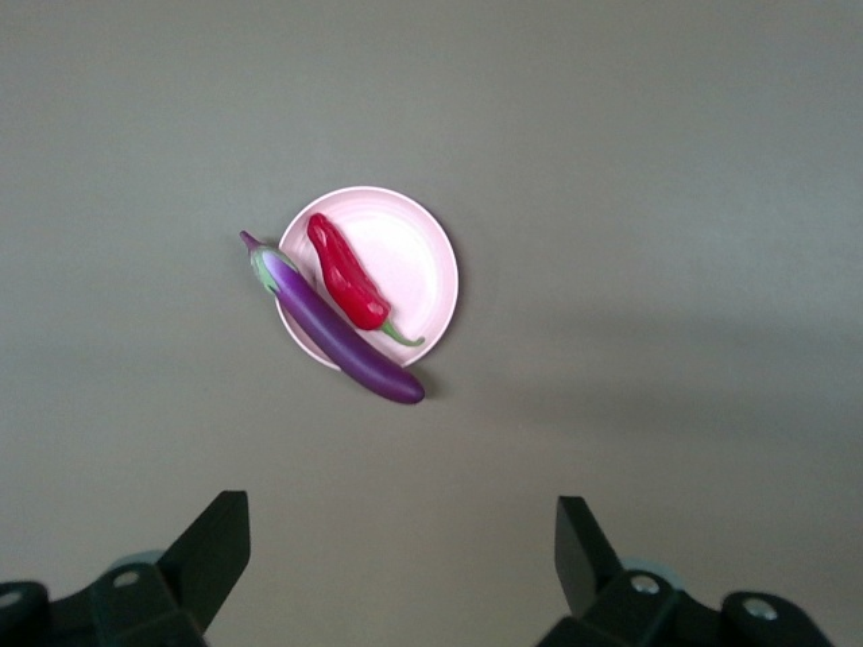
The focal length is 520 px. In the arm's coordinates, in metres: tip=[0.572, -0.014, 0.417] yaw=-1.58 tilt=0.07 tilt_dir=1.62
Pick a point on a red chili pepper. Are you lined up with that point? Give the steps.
Red chili pepper: pixel (348, 283)
Where the gripper would land: (451, 350)
Error right in the image ≈ -0.103 m
Error up in the image ≈ 0.076 m
Image right, in the arm's axes = (cos(yaw), sin(yaw)) = (cos(-1.58), sin(-1.58)) = (-0.009, -1.000)
Image up, in the arm's axes = (-sin(yaw), cos(yaw)) = (1.000, -0.009)
Move = error right * image right + error up * image up = -0.103 * (-0.009, -1.000) + 0.076 * (1.000, -0.009) = (0.077, 0.102) m
Goal = tip + move = (0.572, -0.014) + (0.077, 0.102) = (0.649, 0.088) m
Distance to move = sqrt(0.077^2 + 0.102^2) = 0.128 m
Lined up (within 0.02 m)? 0.128 >= 0.02, so no
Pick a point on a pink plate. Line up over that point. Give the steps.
Pink plate: pixel (402, 248)
Where the gripper would land: (451, 350)
Error right in the image ≈ -0.051 m
Error up in the image ≈ 0.113 m
Image right, in the arm's axes = (cos(yaw), sin(yaw)) = (cos(-1.58), sin(-1.58)) = (-0.009, -1.000)
Image up, in the arm's axes = (-sin(yaw), cos(yaw)) = (1.000, -0.009)
Move = error right * image right + error up * image up = -0.051 * (-0.009, -1.000) + 0.113 * (1.000, -0.009) = (0.113, 0.050) m
Goal = tip + move = (0.572, -0.014) + (0.113, 0.050) = (0.685, 0.036) m
Distance to move = sqrt(0.113^2 + 0.050^2) = 0.124 m
Lined up before moving (within 0.02 m)? 0.124 >= 0.02, so no
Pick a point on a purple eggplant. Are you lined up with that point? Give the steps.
Purple eggplant: pixel (355, 356)
Where the gripper would land: (451, 350)
Error right in the image ≈ -0.095 m
Error up in the image ≈ 0.002 m
Image right, in the arm's axes = (cos(yaw), sin(yaw)) = (cos(-1.58), sin(-1.58)) = (-0.009, -1.000)
Image up, in the arm's axes = (-sin(yaw), cos(yaw)) = (1.000, -0.009)
Move = error right * image right + error up * image up = -0.095 * (-0.009, -1.000) + 0.002 * (1.000, -0.009) = (0.003, 0.095) m
Goal = tip + move = (0.572, -0.014) + (0.003, 0.095) = (0.575, 0.081) m
Distance to move = sqrt(0.003^2 + 0.095^2) = 0.095 m
Lined up (within 0.02 m)? 0.095 >= 0.02, so no
